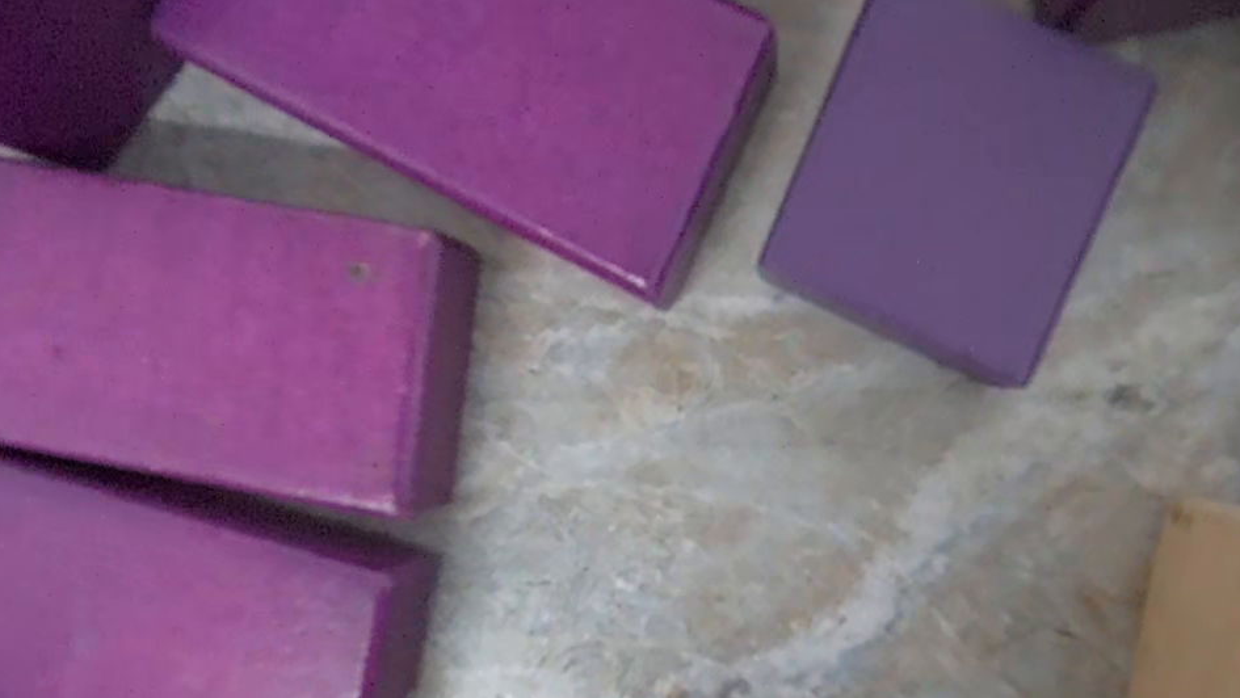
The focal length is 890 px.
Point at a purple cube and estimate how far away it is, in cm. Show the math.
Pixel: (979, 125)
Endpoints: (818, 118), (1090, 237)
Size in pixels = sqrt((1090 - 818)^2 + (237 - 118)^2) = 297 px
Real size: about 2.9 cm
Depth = focal length * real size / size in pixels = 890 * 2.9 / 297 = 8.7 cm
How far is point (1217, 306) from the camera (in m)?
0.10
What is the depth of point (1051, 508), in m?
0.10
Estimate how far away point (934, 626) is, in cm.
10.7
